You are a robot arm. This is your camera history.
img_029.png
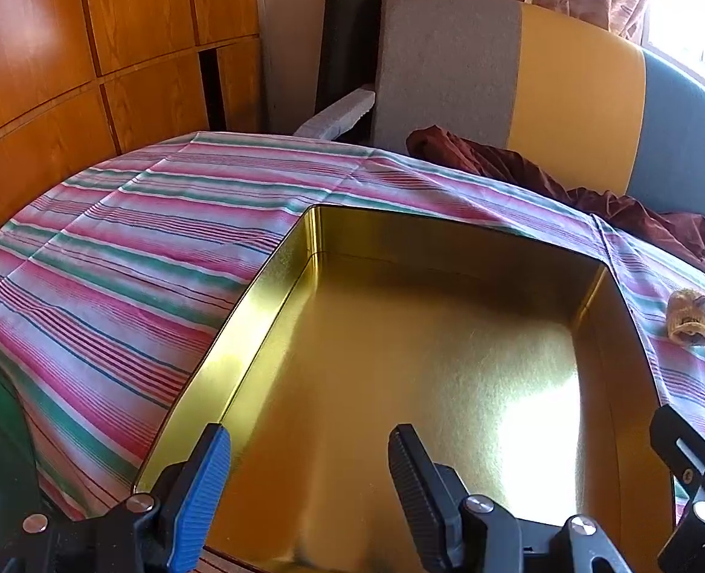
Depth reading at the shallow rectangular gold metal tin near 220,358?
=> 199 mm
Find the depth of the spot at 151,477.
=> 134 mm
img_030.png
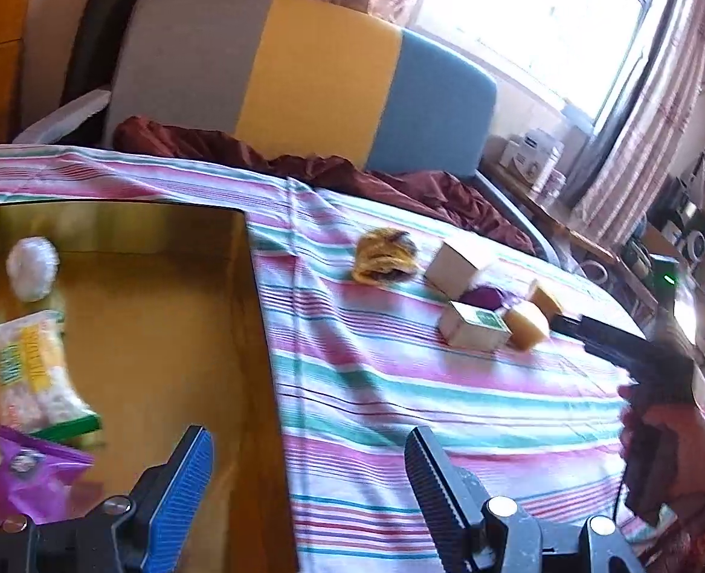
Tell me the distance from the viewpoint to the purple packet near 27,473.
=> 91 mm
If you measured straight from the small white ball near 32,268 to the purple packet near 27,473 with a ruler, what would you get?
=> 170 mm
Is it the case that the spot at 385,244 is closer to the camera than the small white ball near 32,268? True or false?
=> false
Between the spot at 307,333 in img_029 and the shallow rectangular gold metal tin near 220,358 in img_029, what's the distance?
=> 79 mm
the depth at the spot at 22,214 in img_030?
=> 216 mm
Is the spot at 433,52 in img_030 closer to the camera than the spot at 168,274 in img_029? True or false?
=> false
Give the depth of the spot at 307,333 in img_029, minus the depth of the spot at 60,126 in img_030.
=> -258 mm
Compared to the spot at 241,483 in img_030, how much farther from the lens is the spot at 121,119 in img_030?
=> 617 mm
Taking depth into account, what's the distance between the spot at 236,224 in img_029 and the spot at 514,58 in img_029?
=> 857 mm
